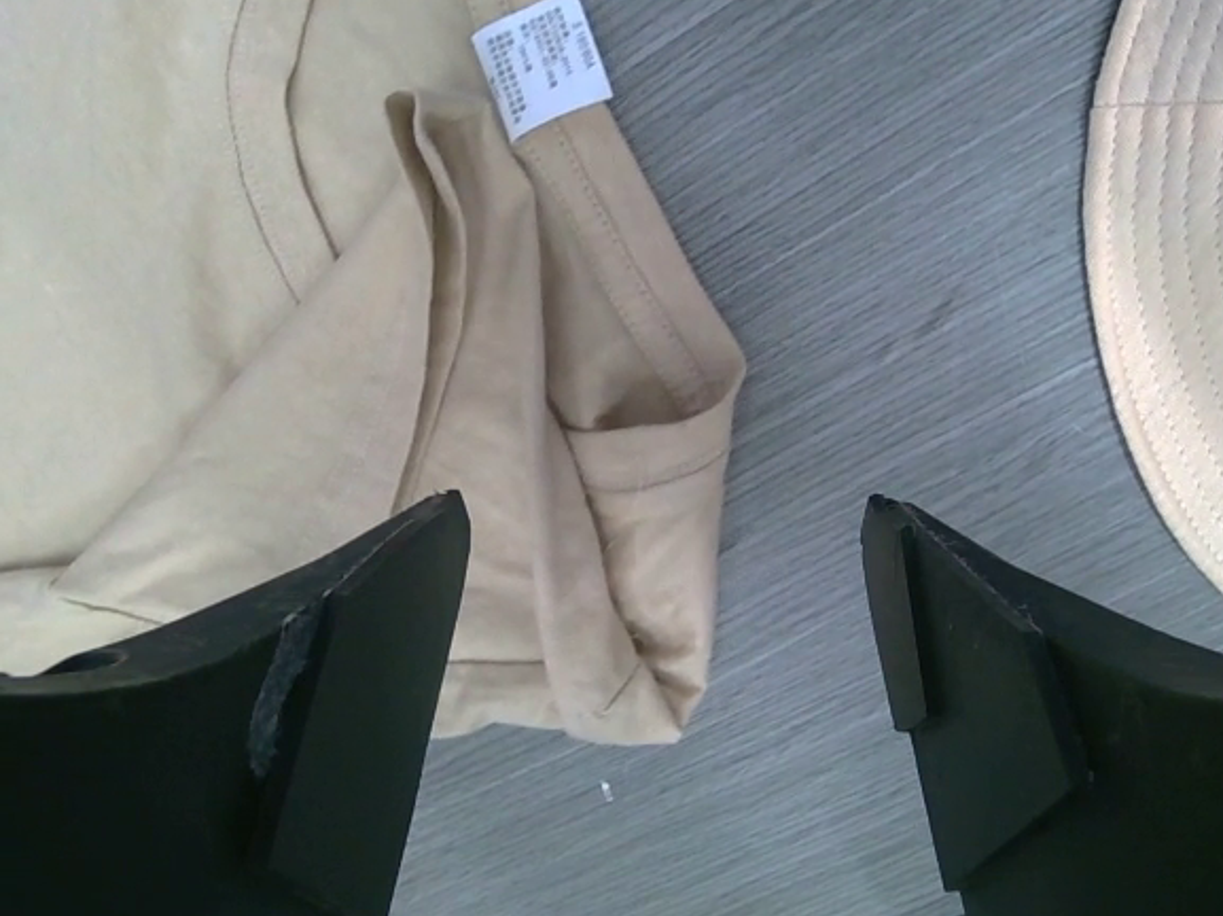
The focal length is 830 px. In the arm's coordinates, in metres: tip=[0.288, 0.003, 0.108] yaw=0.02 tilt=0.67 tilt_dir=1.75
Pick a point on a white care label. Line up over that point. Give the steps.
White care label: pixel (539, 56)
Where the gripper would land: (708, 418)
Gap right in the image ≈ -0.047 m
Gap up in the image ≈ 0.096 m
Image right, in the arm's axes = (cos(yaw), sin(yaw)) = (cos(0.02), sin(0.02)) = (1.000, 0.020)
Image up, in the arm's axes = (-sin(yaw), cos(yaw)) = (-0.020, 1.000)
Move = gap right × image right + gap up × image up = -0.047 × (1.000, 0.020) + 0.096 × (-0.020, 1.000) = (-0.049, 0.095) m
Goal = tip + move = (0.288, 0.003) + (-0.049, 0.095) = (0.239, 0.098) m
Length of the move = √((-0.049)² + 0.095²) = 0.107 m
Lined up already (within 0.02 m)? 0.107 ≥ 0.02, so no
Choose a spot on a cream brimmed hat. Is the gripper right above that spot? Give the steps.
Cream brimmed hat: pixel (1221, 141)
Where the gripper would land: (708, 418)
Gap right in the image ≈ 0.121 m
Gap up in the image ≈ 0.074 m
Image right, in the arm's axes = (cos(yaw), sin(yaw)) = (cos(0.02), sin(0.02)) = (1.000, 0.020)
Image up, in the arm's axes = (-sin(yaw), cos(yaw)) = (-0.020, 1.000)
Move = gap right × image right + gap up × image up = 0.121 × (1.000, 0.020) + 0.074 × (-0.020, 1.000) = (0.120, 0.076) m
Goal = tip + move = (0.288, 0.003) + (0.120, 0.076) = (0.408, 0.079) m
Length of the move = √(0.120² + 0.076²) = 0.142 m
Lined up (within 0.02 m)? 0.142 ≥ 0.02, so no
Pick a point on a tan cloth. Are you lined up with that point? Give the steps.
Tan cloth: pixel (304, 306)
Where the gripper would land: (708, 418)
Gap right in the image ≈ -0.117 m
Gap up in the image ≈ 0.028 m
Image right, in the arm's axes = (cos(yaw), sin(yaw)) = (cos(0.02), sin(0.02)) = (1.000, 0.020)
Image up, in the arm's axes = (-sin(yaw), cos(yaw)) = (-0.020, 1.000)
Move = gap right × image right + gap up × image up = -0.117 × (1.000, 0.020) + 0.028 × (-0.020, 1.000) = (-0.118, 0.026) m
Goal = tip + move = (0.288, 0.003) + (-0.118, 0.026) = (0.170, 0.029) m
Length of the move = √((-0.118)² + 0.026²) = 0.121 m
Lined up (within 0.02 m)? 0.121 ≥ 0.02, so no
